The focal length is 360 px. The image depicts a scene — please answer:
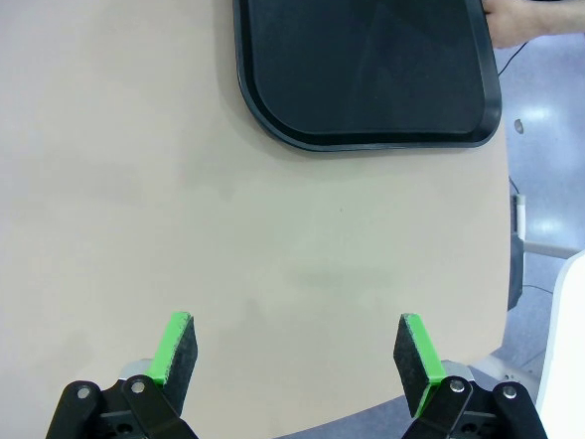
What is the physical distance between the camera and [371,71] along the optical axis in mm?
279

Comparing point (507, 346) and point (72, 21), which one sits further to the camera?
point (507, 346)

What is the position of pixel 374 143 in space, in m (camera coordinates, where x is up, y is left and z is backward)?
(0.061, -0.065, -0.276)

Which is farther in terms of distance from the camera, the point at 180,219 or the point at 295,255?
the point at 295,255

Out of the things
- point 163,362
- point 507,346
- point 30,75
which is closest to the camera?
point 163,362

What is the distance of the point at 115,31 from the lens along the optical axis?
218 millimetres

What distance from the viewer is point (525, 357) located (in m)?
1.710

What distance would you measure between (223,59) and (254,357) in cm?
23.1

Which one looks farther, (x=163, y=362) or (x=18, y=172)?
(x=18, y=172)

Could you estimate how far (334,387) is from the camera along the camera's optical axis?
0.973ft

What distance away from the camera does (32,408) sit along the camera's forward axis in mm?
211

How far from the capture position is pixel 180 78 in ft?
0.779

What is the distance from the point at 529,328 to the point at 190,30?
7.184ft

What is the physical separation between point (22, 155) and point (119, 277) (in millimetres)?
118

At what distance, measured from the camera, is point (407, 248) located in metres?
0.308

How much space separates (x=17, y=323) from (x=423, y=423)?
0.914 ft

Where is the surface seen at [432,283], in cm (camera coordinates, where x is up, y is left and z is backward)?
(-6.1, -13.4, -32.1)

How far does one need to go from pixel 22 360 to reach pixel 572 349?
75.8 centimetres

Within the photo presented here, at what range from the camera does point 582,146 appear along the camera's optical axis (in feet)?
5.992

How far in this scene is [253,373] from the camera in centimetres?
27.1

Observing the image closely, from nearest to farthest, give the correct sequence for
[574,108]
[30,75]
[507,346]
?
[30,75] → [507,346] → [574,108]

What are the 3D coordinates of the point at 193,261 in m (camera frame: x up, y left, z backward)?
(-0.030, 0.072, -0.251)

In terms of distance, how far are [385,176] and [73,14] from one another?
11.34 inches
